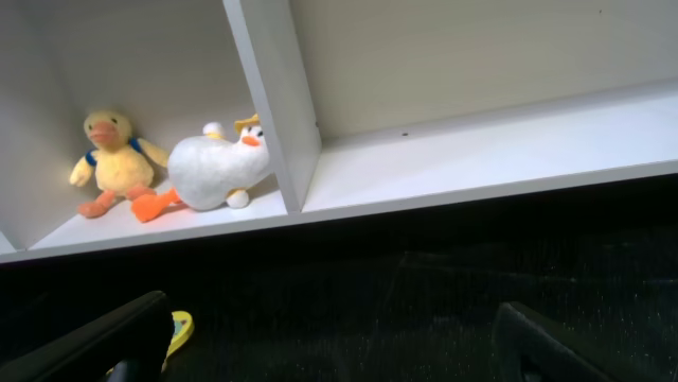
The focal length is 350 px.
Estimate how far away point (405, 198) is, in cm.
30.5
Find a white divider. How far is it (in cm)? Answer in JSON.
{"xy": [260, 17], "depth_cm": 28.2}
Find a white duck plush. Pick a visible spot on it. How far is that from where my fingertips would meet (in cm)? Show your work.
Where the fingertips would meet: at (338, 301), depth ≈ 9.9 cm
White duck plush: at (217, 168), depth ≈ 33.4 cm
Ahead = object depth − fingertip depth = 33.4 − 9.9 = 23.5 cm
Right of the fingertips ≈ -11.5 cm
Down from the fingertips ≈ -5.6 cm
Distance = √(ahead² + right² + down²) = √(23.5² + (-11.5)² + (-5.6)²) = 26.8 cm
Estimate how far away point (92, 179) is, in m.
0.450
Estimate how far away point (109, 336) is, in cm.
7.1
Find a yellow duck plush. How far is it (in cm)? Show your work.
Pixel: (117, 162)
Opposite edges: (108, 209), (130, 123)
Size in the image = √((130 − 108)² + (209 − 123)²) = 89 px
True size ≈ 11.3 cm
Distance from the camera = focal length × true size / size in the image = 350 × 11.3 / 89 = 44.4 cm
